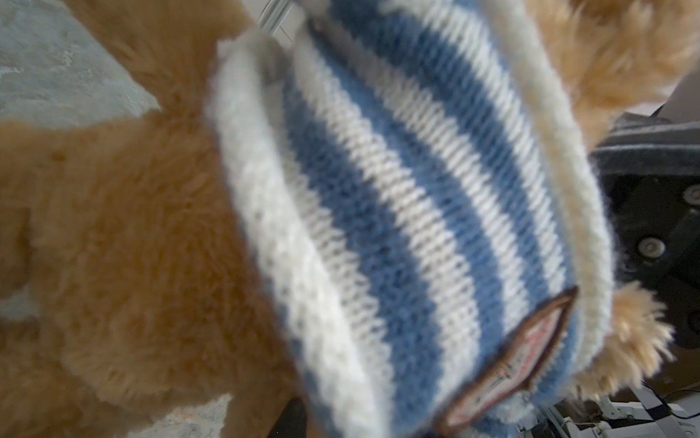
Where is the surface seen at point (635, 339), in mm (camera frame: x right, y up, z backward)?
(79, -31, -81)

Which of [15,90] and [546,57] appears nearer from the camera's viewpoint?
[546,57]

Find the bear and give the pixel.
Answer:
(124,230)

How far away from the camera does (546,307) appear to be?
0.065 meters

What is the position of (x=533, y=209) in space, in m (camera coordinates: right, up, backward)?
(0.037, 0.002, -0.061)

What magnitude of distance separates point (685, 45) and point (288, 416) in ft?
0.393

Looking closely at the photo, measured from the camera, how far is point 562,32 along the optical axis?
0.065m

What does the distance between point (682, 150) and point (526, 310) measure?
3.44 inches

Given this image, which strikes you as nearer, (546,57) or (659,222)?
(546,57)

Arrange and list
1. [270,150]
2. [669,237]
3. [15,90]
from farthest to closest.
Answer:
[15,90] > [669,237] > [270,150]

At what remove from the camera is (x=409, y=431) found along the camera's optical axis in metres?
0.059

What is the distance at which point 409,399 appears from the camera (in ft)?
0.182

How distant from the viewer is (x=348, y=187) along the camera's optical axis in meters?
0.054

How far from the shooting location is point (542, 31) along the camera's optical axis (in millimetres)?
63

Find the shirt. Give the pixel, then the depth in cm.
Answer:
(405,207), 5.4 cm

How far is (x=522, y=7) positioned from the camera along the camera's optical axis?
60mm

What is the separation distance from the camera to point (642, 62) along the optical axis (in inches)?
2.57

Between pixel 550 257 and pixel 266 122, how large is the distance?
0.064 m

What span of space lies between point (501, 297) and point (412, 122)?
37mm
